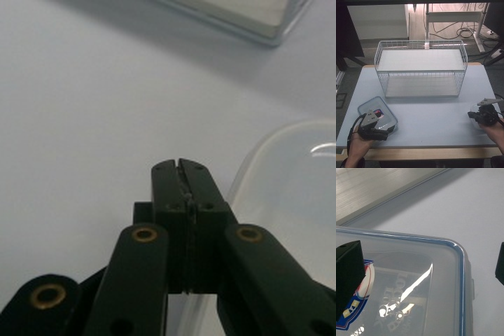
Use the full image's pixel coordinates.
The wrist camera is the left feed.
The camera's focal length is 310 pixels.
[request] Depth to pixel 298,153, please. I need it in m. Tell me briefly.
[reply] Relative to the camera, pixel 298,153 sits at a depth of 0.177 m.
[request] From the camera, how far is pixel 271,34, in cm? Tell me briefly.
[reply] The distance from the camera to pixel 271,34 is 20.5 cm.
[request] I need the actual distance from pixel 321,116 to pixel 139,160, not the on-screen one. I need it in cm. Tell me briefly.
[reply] The distance of pixel 321,116 from pixel 139,160 is about 11.2 cm.
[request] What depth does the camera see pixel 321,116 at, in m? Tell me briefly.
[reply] The camera is separated from pixel 321,116 by 0.187 m.
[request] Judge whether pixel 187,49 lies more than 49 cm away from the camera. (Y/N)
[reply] N
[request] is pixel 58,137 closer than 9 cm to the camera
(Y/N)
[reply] N
